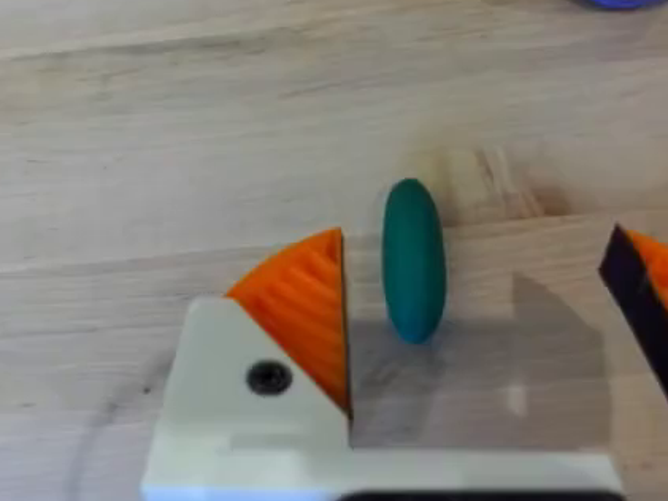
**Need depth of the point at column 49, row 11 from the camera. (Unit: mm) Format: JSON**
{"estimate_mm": 286}

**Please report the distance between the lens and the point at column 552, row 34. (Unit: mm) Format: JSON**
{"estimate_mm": 297}

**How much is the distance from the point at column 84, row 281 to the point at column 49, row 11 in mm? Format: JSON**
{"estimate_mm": 135}

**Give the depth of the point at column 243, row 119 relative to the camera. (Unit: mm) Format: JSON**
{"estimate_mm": 285}

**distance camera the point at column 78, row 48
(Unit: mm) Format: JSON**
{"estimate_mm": 286}

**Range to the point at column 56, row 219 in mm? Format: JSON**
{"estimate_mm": 272}

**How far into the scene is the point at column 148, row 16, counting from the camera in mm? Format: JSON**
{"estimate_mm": 290}

